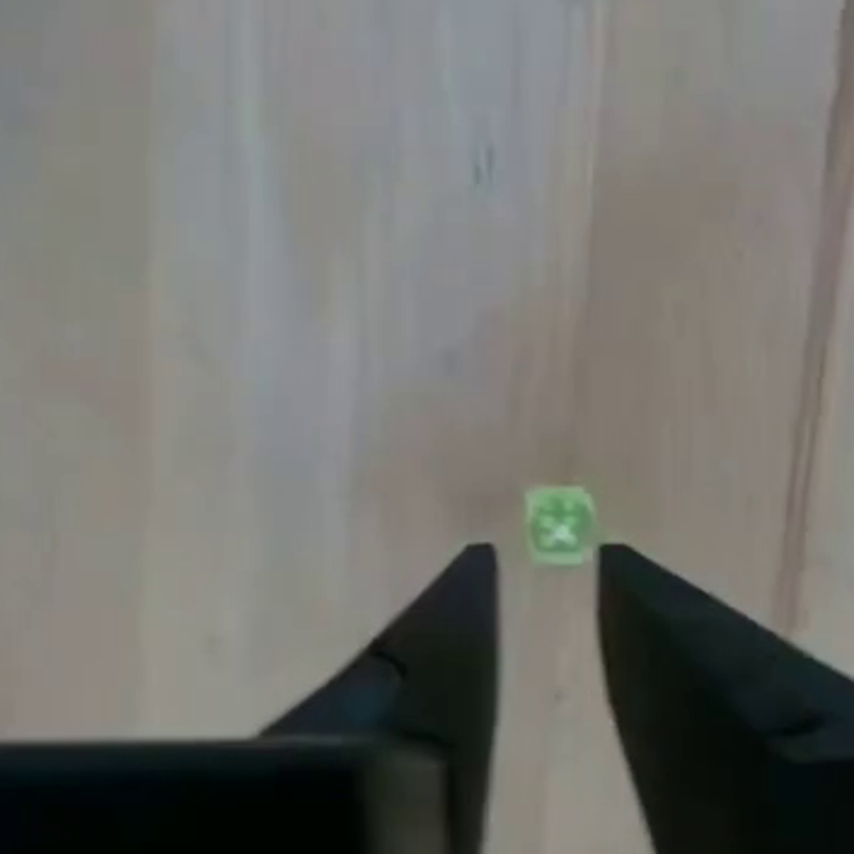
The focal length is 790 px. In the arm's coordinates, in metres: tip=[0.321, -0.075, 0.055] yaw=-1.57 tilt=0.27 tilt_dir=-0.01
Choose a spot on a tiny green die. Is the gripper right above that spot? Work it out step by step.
Tiny green die: pixel (557, 523)
Going straight down, the gripper lands at: (521, 503)
Error right in the image ≈ 0.008 m
Error up in the image ≈ -0.004 m
Image right, in the arm's axes = (cos(yaw), sin(yaw)) = (cos(-1.57), sin(-1.57)) = (0.001, -1.000)
Image up, in the arm's axes = (-sin(yaw), cos(yaw)) = (1.000, 0.001)
Move = error right * image right + error up * image up = 0.008 * (0.001, -1.000) + (-0.004) * (1.000, 0.001) = (-0.004, -0.008) m
New position = tip + move = (0.321, -0.075) + (-0.004, -0.008) = (0.317, -0.083) m
Length of the move = sqrt((-0.004)^2 + (-0.008)^2) = 0.009 m
Lined up (within 0.02 m)? 0.009 < 0.02, so yes
